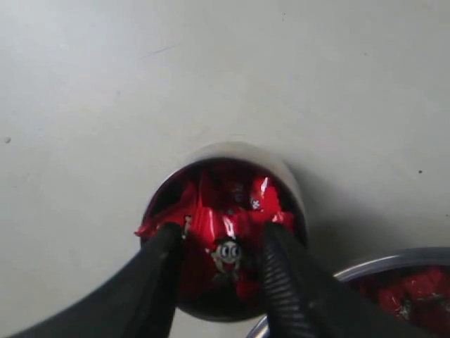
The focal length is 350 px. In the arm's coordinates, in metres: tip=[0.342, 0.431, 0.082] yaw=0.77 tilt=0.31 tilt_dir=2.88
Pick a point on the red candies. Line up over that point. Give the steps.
Red candies: pixel (225, 254)
Where the gripper would land: (225, 238)
Offset right in the image ≈ 0.000 m
Offset up in the image ≈ -0.006 m
Image right, in the arm's axes = (cos(yaw), sin(yaw)) = (cos(0.77), sin(0.77)) = (0.718, 0.696)
Image up, in the arm's axes = (-sin(yaw), cos(yaw)) = (-0.696, 0.718)
Move = offset right · image right + offset up · image up = 0.000 · (0.718, 0.696) + (-0.006) · (-0.696, 0.718) = (0.004, -0.004) m
Goal = tip + move = (0.342, 0.431) + (0.004, -0.004) = (0.346, 0.427) m
Length of the move = √(0.004² + (-0.004)²) = 0.006 m
Lined up before the move (within 0.02 m)? 0.006 < 0.02, so yes
